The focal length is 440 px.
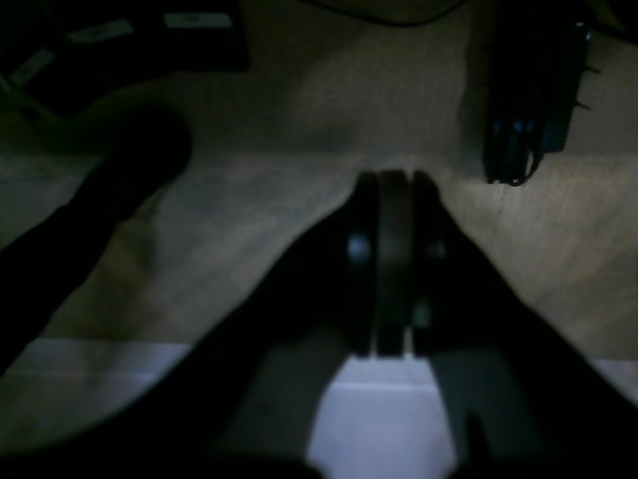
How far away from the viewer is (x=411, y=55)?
627mm

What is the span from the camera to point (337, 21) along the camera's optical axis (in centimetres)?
61.3

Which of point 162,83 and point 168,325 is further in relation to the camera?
point 168,325

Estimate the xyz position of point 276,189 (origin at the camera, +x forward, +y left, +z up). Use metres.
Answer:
(0.842, 0.077, 0.094)

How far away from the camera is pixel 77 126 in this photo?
0.822m

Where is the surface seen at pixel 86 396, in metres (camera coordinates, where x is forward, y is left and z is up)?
(1.239, 0.590, -0.404)

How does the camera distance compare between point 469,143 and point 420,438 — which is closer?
point 469,143

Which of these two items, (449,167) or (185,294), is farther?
(185,294)

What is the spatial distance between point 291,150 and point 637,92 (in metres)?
0.564

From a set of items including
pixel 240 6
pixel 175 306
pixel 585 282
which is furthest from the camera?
pixel 175 306

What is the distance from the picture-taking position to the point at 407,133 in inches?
28.16

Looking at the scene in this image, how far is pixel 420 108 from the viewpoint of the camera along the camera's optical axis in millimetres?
682

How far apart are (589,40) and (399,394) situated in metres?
0.930

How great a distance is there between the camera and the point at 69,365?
128.3 cm

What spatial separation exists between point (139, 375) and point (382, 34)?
1.073 m

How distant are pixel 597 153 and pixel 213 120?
653 millimetres

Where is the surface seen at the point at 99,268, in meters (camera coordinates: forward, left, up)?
(1.084, 0.490, -0.064)

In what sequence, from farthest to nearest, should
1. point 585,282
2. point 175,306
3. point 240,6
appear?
point 175,306
point 585,282
point 240,6

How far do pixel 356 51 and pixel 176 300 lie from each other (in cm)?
75.3

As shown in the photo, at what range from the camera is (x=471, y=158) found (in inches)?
28.63

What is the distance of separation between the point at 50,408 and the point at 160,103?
906mm

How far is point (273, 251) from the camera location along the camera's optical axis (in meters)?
0.952

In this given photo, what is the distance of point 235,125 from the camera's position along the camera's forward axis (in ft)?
2.508
